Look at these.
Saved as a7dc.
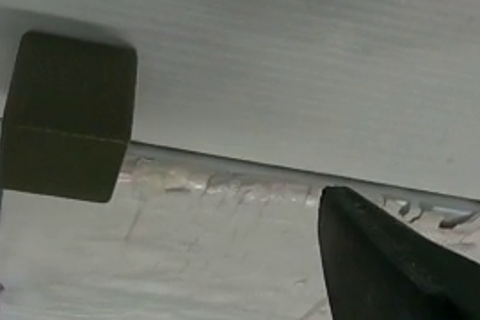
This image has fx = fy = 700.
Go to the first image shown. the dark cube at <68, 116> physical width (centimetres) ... 2.9
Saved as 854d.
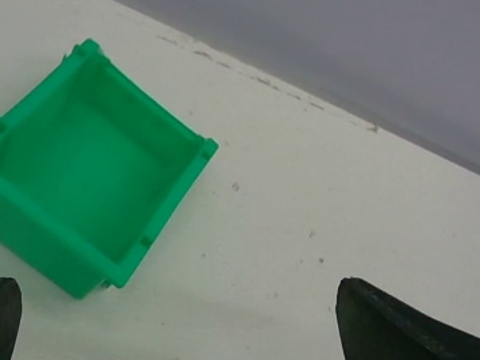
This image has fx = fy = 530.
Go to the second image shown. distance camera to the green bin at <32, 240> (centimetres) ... 34.2
